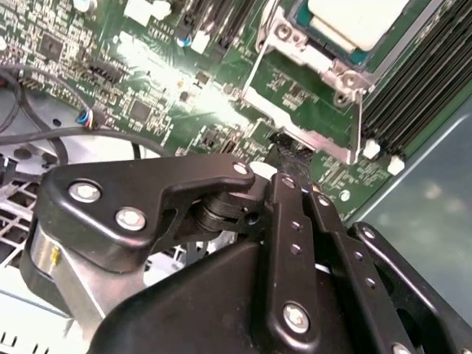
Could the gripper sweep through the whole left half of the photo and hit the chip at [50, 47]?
Yes
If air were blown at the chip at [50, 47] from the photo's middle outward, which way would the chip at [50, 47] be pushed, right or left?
Left
